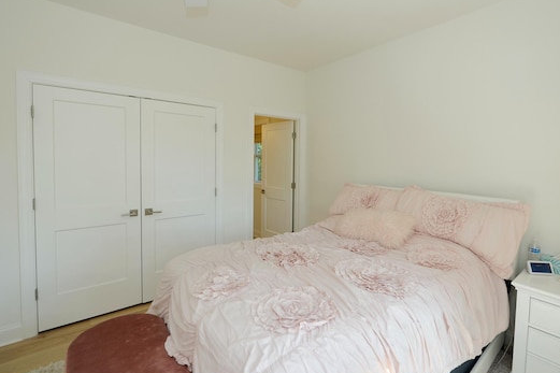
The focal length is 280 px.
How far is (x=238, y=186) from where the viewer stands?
3.38 meters

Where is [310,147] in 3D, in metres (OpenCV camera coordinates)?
(0.44, -0.55, 3.84)

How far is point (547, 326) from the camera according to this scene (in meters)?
1.56

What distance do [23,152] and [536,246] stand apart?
3912mm

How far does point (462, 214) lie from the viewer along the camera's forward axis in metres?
1.96

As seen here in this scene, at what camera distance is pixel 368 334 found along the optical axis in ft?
3.57

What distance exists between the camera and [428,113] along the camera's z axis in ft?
8.19

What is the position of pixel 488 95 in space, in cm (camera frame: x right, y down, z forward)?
(170, -75, 209)

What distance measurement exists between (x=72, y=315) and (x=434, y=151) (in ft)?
11.6

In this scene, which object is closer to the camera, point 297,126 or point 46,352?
point 46,352

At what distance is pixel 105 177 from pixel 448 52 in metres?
3.27

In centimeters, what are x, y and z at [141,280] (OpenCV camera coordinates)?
(-134, 90, 290)

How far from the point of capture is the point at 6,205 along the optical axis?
2284 mm

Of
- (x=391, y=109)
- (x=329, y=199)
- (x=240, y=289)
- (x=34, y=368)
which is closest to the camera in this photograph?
(x=240, y=289)

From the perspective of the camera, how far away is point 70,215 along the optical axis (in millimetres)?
2521

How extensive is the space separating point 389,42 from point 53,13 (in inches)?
118

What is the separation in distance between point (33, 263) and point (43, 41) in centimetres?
177

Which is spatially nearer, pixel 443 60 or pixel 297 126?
pixel 443 60

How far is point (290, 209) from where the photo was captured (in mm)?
4007

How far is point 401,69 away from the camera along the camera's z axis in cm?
267

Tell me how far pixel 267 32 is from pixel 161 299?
94.8 inches

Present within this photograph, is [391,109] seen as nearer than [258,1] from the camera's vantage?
No

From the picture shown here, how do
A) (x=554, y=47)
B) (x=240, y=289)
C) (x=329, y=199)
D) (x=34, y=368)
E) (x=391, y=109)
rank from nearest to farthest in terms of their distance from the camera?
(x=240, y=289) < (x=554, y=47) < (x=34, y=368) < (x=391, y=109) < (x=329, y=199)
